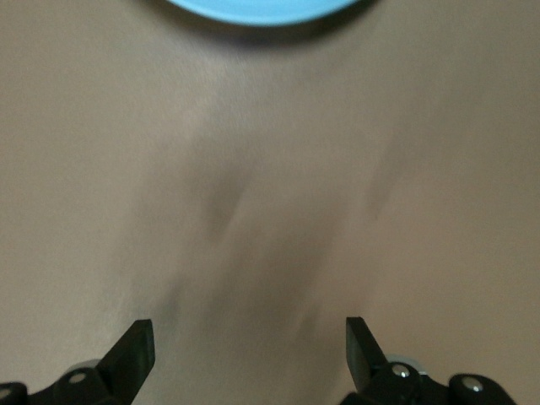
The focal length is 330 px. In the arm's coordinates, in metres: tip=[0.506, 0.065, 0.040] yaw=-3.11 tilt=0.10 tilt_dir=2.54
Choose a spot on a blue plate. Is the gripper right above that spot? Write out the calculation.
Blue plate: at (259, 13)
Where the gripper would land: (248, 283)
Gap right in the image: about 0.009 m
Gap up in the image: about 0.156 m
Image right, in the arm's axes = (cos(yaw), sin(yaw)) = (cos(-3.11), sin(-3.11)) = (-1.000, -0.032)
Image up, in the arm's axes = (-sin(yaw), cos(yaw)) = (0.032, -1.000)
Move = gap right * image right + gap up * image up = 0.009 * (-1.000, -0.032) + 0.156 * (0.032, -1.000) = (-0.004, -0.156) m
Target = tip + move = (0.506, 0.065) + (-0.004, -0.156) = (0.502, -0.091) m
Distance to move = sqrt((-0.004)^2 + (-0.156)^2) = 0.156 m
Lined up (within 0.02 m)? 0.156 >= 0.02, so no
